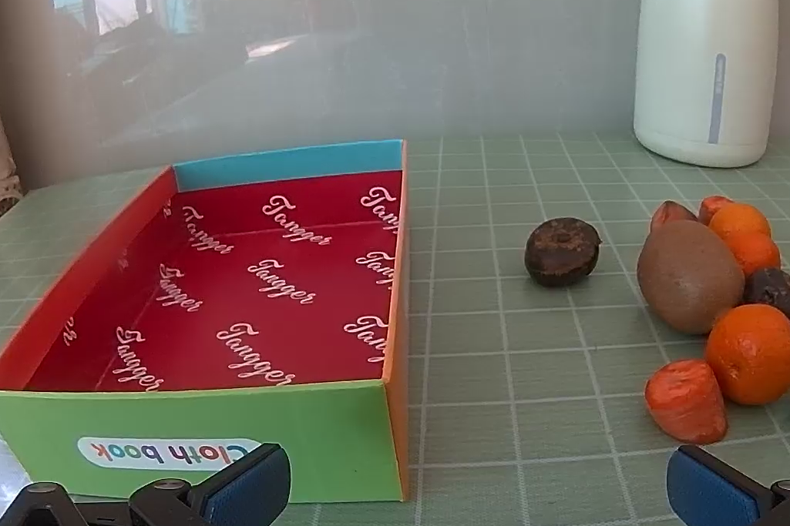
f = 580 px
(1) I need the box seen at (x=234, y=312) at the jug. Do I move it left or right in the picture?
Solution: right
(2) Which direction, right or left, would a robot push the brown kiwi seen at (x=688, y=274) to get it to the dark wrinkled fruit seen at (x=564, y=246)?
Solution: left
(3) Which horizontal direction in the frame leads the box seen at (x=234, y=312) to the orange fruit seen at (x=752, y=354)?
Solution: right
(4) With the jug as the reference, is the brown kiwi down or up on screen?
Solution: down
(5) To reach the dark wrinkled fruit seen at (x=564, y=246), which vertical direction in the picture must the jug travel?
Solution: down
